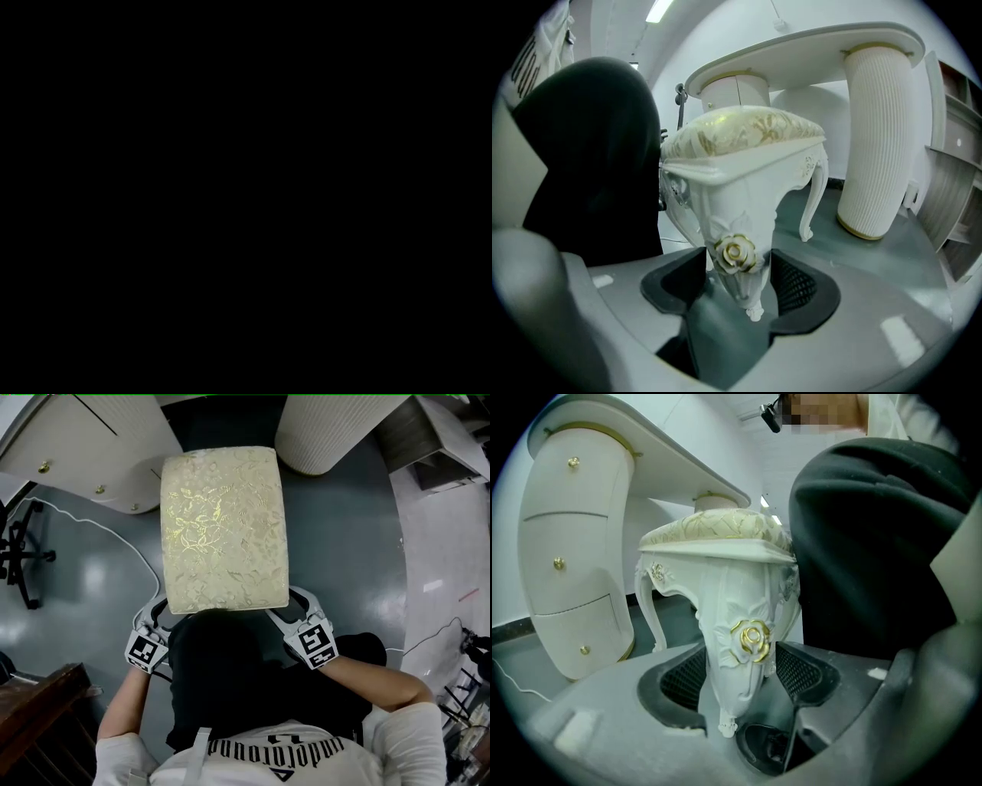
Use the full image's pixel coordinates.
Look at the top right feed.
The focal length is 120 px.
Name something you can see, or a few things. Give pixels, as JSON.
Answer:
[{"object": "white dressing table", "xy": [814, 46]}]

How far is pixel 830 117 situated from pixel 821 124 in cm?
7.8

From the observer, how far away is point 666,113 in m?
1.751

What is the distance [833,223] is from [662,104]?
3025 mm

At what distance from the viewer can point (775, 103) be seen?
0.721 m

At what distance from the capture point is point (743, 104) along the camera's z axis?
0.448 metres

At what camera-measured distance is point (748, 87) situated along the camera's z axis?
0.425 meters

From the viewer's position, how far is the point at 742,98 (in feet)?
1.432

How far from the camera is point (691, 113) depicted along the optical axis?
133.7 cm

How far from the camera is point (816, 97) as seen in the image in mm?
536

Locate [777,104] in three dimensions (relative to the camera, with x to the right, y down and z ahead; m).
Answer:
(0.290, -0.663, 0.722)

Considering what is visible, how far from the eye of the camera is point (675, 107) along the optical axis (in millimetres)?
1499

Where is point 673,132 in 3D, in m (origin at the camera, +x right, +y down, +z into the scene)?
(-1.245, -1.149, 1.875)
